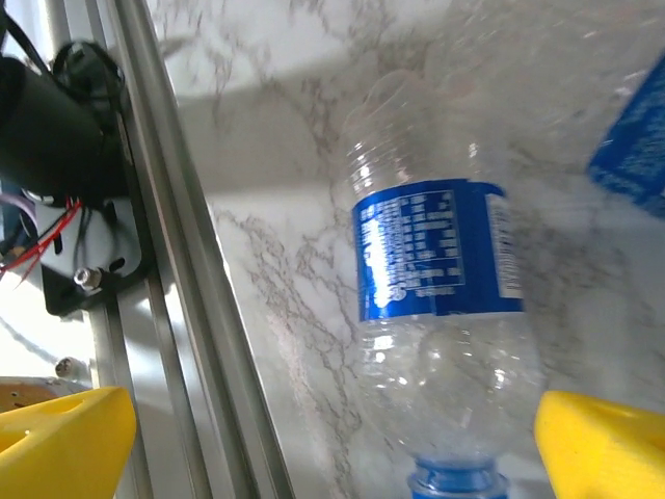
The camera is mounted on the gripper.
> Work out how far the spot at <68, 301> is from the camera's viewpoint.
around 0.229 m
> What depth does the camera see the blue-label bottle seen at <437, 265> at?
around 0.122 m
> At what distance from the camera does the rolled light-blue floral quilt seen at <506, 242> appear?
rolled light-blue floral quilt not visible
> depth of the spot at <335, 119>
around 0.220 m
